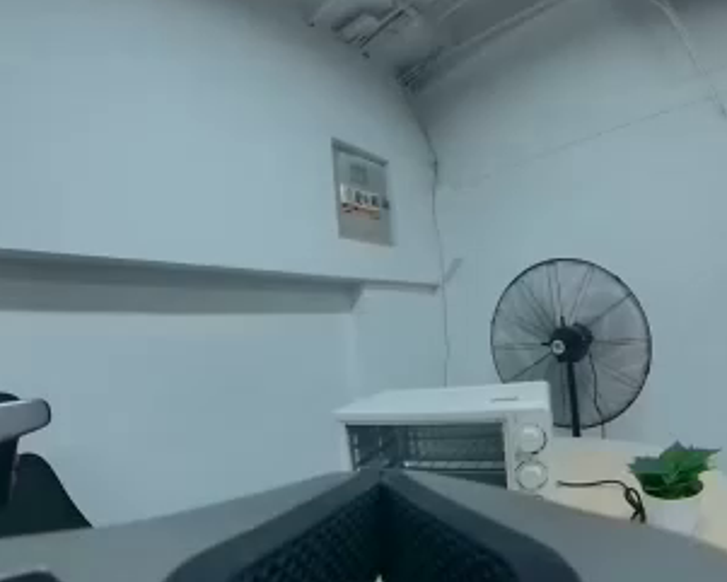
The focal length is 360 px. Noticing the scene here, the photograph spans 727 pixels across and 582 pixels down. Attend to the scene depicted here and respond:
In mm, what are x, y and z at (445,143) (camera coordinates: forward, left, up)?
(2419, -576, 1043)

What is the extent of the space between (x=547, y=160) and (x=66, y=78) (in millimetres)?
2346

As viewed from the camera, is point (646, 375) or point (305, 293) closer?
point (646, 375)

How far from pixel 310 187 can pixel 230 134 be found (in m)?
0.45

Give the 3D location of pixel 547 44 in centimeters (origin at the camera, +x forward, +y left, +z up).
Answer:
(187.0, -114.8, 156.0)

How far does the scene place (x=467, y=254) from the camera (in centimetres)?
227.3

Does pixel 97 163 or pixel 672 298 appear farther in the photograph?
pixel 672 298

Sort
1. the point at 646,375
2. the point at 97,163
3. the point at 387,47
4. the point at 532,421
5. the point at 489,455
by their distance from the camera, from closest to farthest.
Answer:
the point at 532,421 → the point at 489,455 → the point at 97,163 → the point at 646,375 → the point at 387,47

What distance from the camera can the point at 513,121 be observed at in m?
2.07

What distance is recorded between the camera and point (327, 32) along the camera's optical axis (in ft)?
6.60

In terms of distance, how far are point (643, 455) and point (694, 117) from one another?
1712mm

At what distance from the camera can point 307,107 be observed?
5.868 feet

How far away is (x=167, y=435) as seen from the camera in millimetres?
1221

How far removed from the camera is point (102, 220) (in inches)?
41.13

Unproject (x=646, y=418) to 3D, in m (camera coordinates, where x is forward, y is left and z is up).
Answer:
(1.486, -1.411, -0.654)

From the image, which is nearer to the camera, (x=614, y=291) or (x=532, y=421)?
(x=532, y=421)

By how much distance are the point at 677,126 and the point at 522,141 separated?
893mm

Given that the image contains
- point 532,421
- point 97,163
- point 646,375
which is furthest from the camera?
point 646,375

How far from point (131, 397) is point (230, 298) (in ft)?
1.84

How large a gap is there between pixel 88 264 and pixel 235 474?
983mm

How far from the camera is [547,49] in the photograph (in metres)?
1.87

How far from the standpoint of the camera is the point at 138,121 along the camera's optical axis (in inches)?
45.82

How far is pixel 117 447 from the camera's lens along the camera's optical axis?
1.09 m
